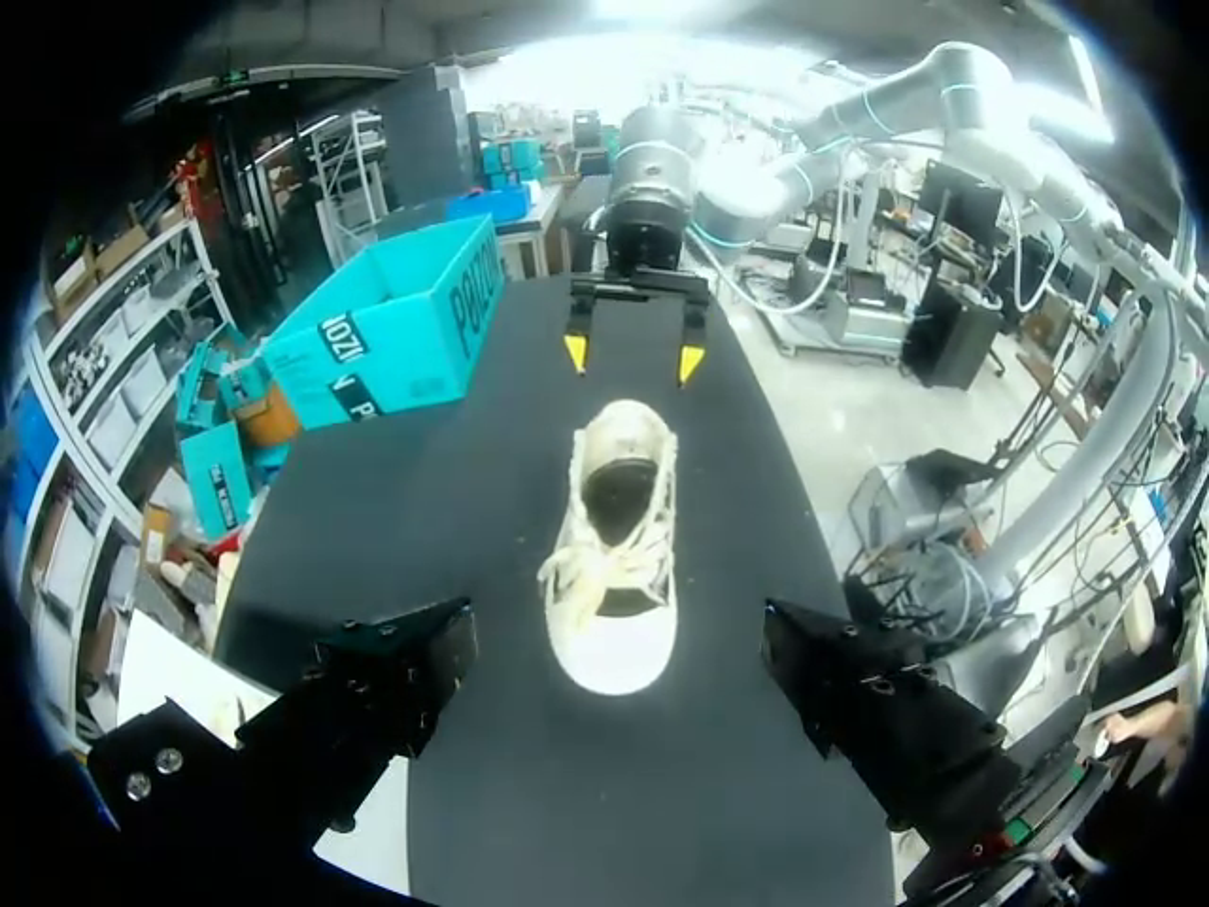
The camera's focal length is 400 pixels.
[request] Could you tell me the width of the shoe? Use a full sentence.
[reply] The shoe is approximately 8.0 centimetres in width.
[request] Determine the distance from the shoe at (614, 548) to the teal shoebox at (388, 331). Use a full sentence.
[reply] A string stretched from the shoe to the teal shoebox would measure 36.3 centimetres.
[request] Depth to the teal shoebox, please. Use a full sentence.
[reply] The teal shoebox has a depth from the camera of 39.0 centimetres.
